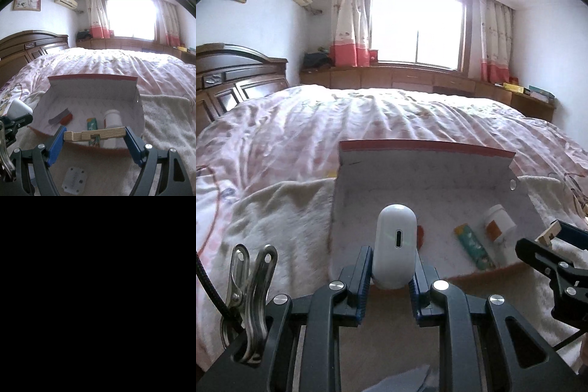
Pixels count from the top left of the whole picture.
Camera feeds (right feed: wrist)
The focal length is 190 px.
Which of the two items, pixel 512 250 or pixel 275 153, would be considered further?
pixel 275 153

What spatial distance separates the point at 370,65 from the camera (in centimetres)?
216.5

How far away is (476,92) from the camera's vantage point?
2089mm

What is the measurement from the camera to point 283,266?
194mm

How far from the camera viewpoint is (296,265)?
0.198 meters

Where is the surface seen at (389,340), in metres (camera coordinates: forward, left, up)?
(0.151, 0.002, -0.150)

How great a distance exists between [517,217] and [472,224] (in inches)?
3.55

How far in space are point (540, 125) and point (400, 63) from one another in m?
2.218

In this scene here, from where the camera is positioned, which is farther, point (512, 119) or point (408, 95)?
point (408, 95)

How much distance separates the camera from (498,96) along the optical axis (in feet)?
6.522

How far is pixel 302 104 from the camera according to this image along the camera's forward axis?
672 millimetres

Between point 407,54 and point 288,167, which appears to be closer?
point 288,167

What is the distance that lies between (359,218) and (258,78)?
5.058 feet

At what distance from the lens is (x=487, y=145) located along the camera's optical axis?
17.38 inches

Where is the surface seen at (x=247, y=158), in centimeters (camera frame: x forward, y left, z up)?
(38.8, 39.3, 10.6)

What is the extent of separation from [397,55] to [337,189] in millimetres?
2875

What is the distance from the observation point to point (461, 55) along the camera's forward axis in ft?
7.044

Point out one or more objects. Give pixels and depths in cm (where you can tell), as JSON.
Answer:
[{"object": "grey flat lid", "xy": [405, 381]}, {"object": "pink quilt", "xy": [390, 121], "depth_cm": 46.0}, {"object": "white rounded case", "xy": [396, 241], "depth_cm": 8.6}, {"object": "red cardboard box", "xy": [429, 148], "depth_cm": 24.8}]
